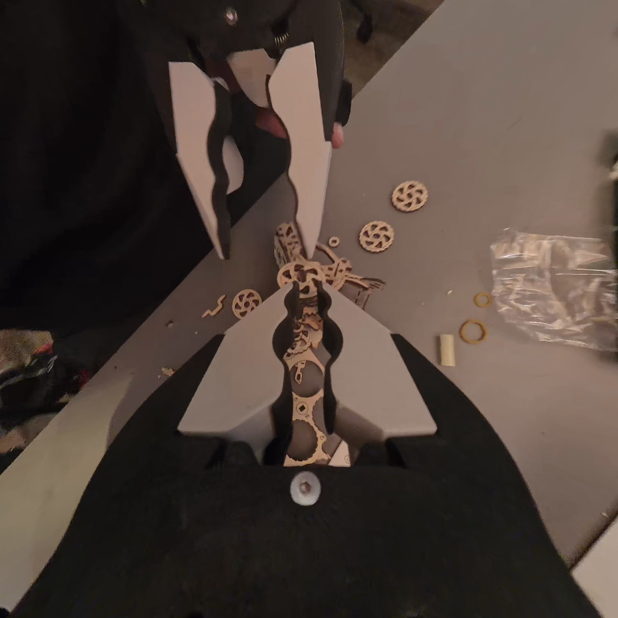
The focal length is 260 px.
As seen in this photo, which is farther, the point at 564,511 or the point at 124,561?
the point at 564,511

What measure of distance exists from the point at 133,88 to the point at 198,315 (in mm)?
192

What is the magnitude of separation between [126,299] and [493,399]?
14.25 inches

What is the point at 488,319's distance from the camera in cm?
21.8

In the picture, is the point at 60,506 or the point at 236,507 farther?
the point at 60,506

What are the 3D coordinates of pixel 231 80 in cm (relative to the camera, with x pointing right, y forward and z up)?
(-4.8, 16.1, 14.1)

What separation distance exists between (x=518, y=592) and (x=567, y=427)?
22.7 cm

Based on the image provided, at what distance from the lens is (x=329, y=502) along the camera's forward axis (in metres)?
0.048

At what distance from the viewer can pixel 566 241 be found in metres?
0.211

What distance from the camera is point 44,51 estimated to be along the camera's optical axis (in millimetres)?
158

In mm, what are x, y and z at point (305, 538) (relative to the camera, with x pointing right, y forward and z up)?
(-1, 43, -38)

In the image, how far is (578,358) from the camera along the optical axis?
20.0 centimetres

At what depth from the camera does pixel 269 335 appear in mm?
93

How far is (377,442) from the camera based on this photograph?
0.210 feet

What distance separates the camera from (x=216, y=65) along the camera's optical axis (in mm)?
148

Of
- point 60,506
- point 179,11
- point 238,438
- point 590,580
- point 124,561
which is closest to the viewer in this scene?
point 124,561

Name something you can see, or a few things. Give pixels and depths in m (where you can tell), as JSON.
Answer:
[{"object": "wheel", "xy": [302, 276]}, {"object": "model", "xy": [341, 271], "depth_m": 0.204}]

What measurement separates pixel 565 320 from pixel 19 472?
533 mm
